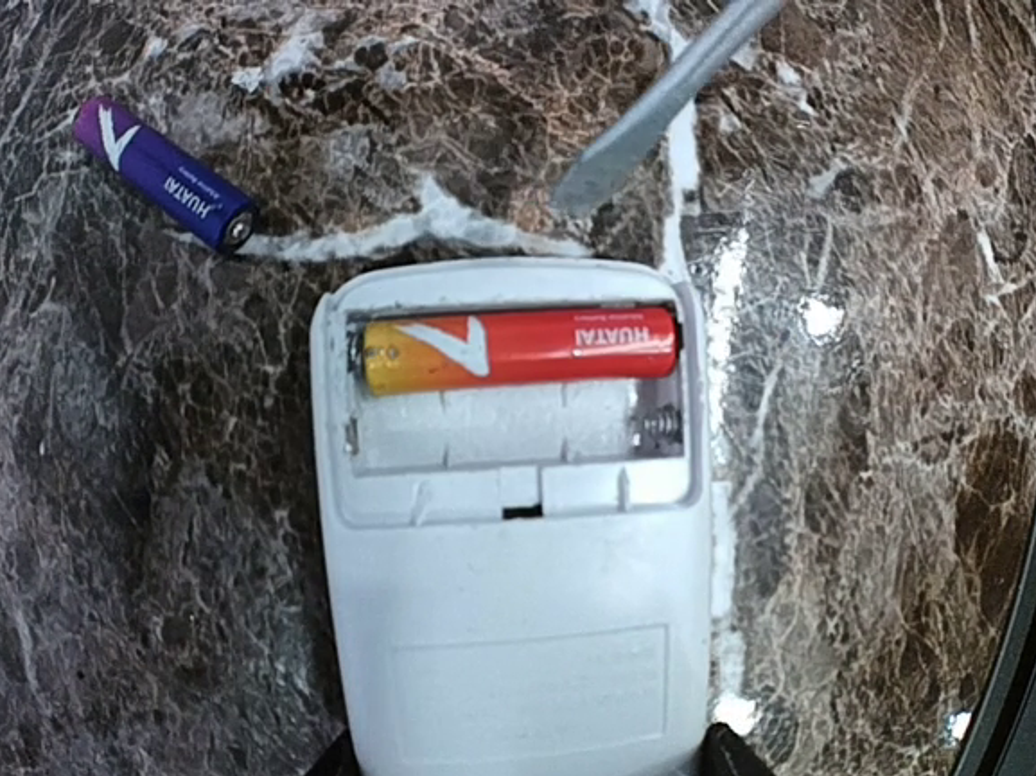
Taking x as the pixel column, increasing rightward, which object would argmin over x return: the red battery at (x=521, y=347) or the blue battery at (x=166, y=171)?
The blue battery
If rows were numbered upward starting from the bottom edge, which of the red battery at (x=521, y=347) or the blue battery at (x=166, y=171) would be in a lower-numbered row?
The red battery
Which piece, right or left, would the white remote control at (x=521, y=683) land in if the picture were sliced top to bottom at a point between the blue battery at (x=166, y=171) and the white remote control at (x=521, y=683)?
Right
